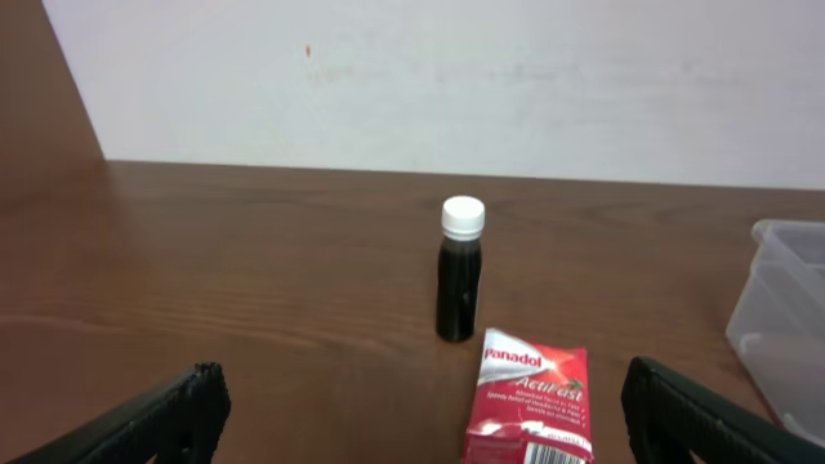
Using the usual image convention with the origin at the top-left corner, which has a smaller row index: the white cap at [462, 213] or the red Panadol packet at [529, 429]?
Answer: the white cap
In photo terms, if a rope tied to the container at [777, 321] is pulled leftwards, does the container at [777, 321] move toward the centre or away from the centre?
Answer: toward the centre
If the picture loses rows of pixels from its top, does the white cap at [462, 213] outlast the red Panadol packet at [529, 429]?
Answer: no
